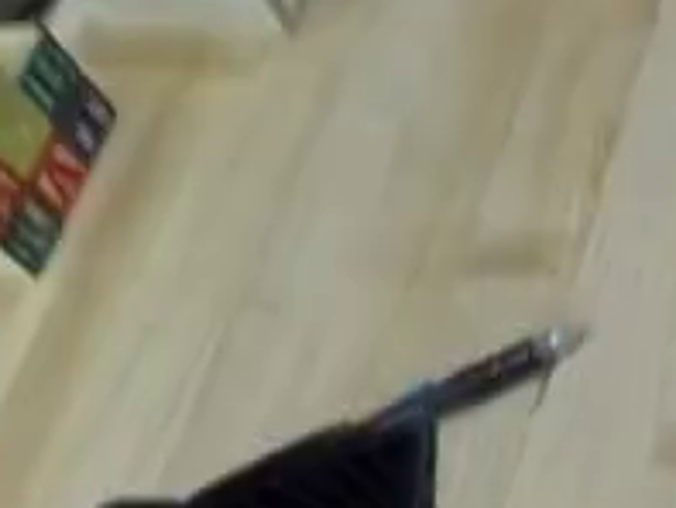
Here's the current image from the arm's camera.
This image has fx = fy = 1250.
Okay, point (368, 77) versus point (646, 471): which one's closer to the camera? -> Point (646, 471).
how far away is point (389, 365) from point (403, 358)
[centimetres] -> Around 0.6 centimeters.
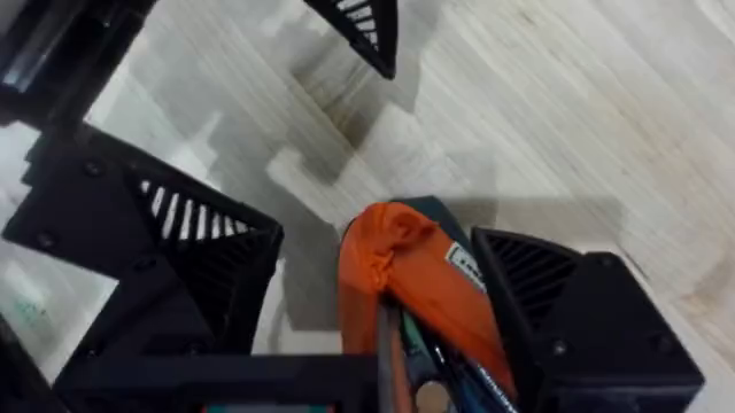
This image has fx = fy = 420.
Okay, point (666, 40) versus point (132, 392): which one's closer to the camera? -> Point (132, 392).
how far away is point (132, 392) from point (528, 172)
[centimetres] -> Around 25.1 centimeters.
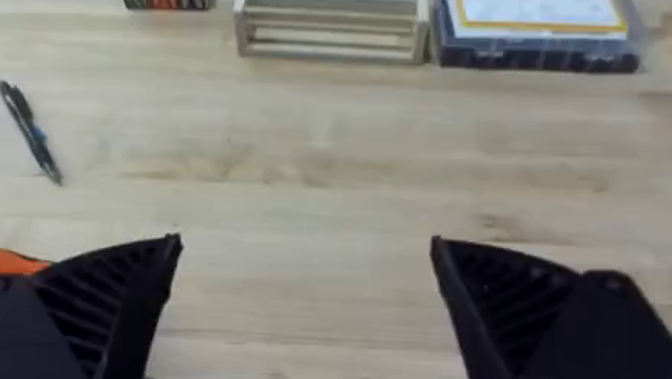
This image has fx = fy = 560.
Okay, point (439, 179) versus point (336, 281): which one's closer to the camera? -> Point (336, 281).
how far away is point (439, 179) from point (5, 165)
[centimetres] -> Around 36.7 centimeters.
